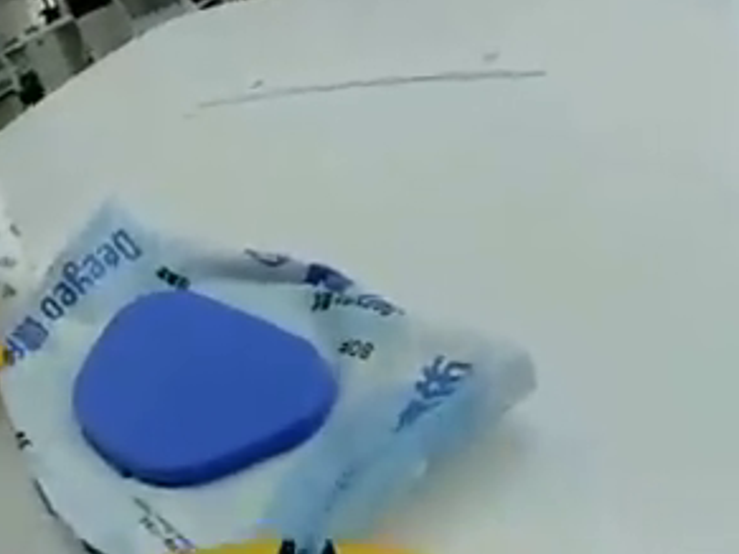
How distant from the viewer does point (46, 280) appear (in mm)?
223

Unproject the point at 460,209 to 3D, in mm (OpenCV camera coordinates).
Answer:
(42, -30, 239)

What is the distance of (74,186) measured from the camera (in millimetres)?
372

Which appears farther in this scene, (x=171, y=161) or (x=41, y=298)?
(x=171, y=161)

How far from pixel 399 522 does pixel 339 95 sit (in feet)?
1.055

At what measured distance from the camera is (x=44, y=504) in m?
0.150

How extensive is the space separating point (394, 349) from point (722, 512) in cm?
11.1

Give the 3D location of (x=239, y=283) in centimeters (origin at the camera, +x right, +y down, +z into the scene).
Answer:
(-5.1, 0.2, 20.9)

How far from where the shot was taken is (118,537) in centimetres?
13.1

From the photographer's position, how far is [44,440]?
0.542ft

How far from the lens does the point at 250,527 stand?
131 millimetres

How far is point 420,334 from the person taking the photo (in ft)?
0.534

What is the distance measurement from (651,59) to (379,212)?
10.75 inches

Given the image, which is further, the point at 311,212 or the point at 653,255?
the point at 311,212

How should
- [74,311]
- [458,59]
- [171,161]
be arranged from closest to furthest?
1. [74,311]
2. [171,161]
3. [458,59]

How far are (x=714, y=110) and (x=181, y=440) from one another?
0.340m

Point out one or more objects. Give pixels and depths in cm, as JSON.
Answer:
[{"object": "desk", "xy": [735, 191], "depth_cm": 21.3}, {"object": "blue-and-white packet", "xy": [227, 395], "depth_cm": 16.6}]

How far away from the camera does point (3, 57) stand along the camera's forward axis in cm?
355.8
